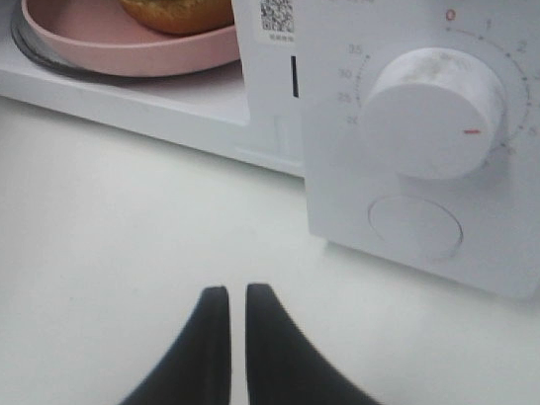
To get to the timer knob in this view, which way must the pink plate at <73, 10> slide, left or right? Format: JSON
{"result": "right"}

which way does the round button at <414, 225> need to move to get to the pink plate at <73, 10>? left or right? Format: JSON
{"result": "left"}

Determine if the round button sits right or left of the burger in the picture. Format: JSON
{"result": "right"}

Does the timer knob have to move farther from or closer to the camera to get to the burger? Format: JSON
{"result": "farther"}

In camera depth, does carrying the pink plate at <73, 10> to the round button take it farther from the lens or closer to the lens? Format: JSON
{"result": "closer"}

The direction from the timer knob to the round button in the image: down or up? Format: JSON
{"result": "down"}

